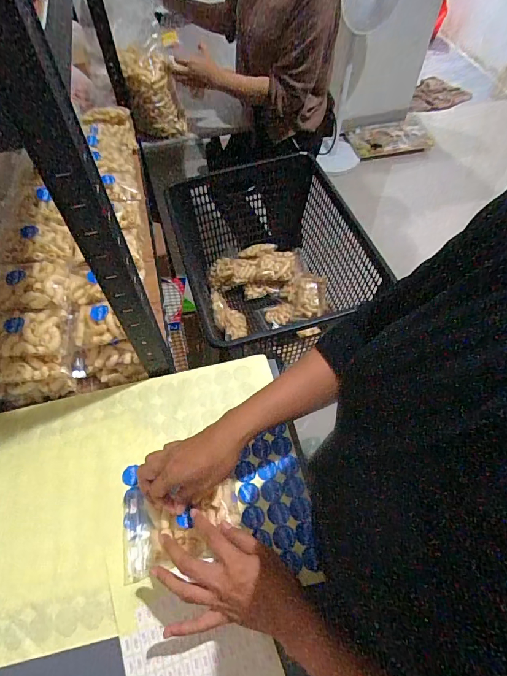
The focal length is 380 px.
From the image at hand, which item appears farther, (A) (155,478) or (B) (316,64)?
(B) (316,64)

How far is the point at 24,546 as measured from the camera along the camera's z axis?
0.45 meters

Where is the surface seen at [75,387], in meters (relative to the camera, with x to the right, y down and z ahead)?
(-0.285, 0.082, 0.582)

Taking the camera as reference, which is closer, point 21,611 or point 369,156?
point 21,611

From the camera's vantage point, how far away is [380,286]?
2.735 feet

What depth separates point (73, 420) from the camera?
1.779 ft

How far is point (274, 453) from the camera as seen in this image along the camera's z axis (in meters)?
0.51

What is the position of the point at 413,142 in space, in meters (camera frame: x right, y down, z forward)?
(0.891, -1.092, 2.236)

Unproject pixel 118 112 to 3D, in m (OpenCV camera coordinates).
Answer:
(-0.333, -0.545, 0.945)

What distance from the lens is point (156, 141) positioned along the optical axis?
3.670ft

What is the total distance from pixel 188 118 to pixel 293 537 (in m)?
1.11

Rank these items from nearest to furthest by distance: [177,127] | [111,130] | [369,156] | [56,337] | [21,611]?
[21,611] < [56,337] < [111,130] < [177,127] < [369,156]

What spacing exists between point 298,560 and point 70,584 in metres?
0.28

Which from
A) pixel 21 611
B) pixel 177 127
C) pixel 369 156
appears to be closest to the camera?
pixel 21 611

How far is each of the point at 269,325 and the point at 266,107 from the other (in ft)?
2.00

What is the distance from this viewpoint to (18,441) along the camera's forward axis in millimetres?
527

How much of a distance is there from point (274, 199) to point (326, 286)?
297mm

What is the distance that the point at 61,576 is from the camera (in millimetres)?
431

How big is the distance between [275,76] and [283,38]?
117mm

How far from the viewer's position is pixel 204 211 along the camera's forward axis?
1.08m

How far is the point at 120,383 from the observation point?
598 mm

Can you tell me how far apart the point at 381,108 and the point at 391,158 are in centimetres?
41.7

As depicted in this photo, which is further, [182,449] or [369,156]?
[369,156]
